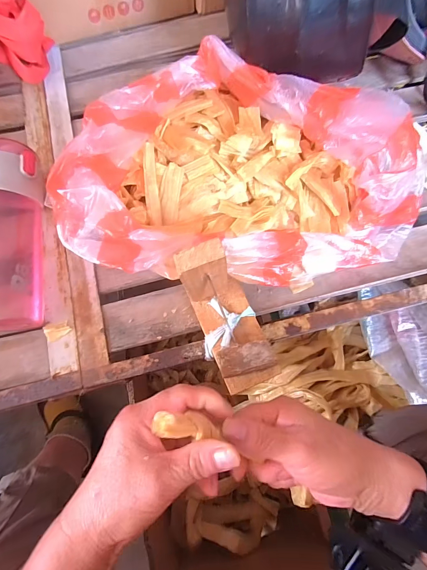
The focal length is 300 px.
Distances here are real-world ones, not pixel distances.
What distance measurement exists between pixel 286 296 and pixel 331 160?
173 mm

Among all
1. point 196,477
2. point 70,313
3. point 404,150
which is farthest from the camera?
point 70,313

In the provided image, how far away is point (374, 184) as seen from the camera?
1.014 ft

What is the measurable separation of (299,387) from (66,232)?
38.9 cm

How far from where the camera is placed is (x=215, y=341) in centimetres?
32.9

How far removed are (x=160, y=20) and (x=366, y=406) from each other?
2.335ft

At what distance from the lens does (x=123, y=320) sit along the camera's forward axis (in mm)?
359

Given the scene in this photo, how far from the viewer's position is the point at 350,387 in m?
0.49

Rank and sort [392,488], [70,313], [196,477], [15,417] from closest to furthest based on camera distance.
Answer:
[196,477] → [392,488] → [70,313] → [15,417]

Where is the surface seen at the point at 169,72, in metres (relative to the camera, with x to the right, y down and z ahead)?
(-0.048, -0.226, 0.322)

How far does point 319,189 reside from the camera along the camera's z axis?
36.3 cm

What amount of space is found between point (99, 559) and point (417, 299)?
39.8cm

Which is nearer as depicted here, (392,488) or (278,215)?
(392,488)

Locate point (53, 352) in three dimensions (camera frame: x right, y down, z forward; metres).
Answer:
(-0.186, 0.078, 0.341)

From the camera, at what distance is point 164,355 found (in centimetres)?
34.7

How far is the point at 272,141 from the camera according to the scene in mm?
358

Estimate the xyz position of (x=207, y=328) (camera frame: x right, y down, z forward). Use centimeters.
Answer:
(-0.7, 4.8, 33.4)

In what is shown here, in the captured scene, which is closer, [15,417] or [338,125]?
[338,125]

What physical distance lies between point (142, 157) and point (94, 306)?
185 millimetres

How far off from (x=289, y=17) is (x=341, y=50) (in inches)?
2.70

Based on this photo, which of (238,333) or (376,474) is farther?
(238,333)

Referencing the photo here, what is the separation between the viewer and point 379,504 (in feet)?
0.73

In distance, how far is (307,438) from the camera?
0.723ft
